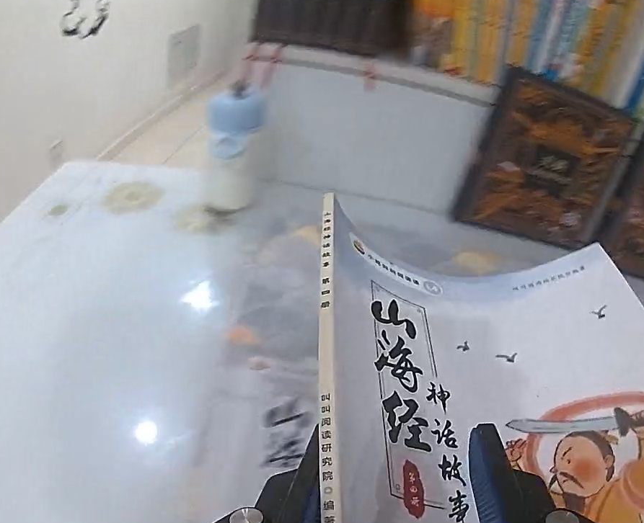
depth of the upright book at (482, 390)
Use cm. No need to be exact.
=> Its depth is about 14 cm.
depth of the spot at (140, 438)
Use cm. No need to be exact.
=> Its depth is about 28 cm.
depth of the spot at (88, 392)
Use cm. No need to be exact.
=> Its depth is about 30 cm.
depth of the spot at (498, 456)
Use cm. No need to be exact.
=> Its depth is about 9 cm.
depth of the spot at (486, 8)
Use cm. No need to be exact.
=> Its depth is about 48 cm.
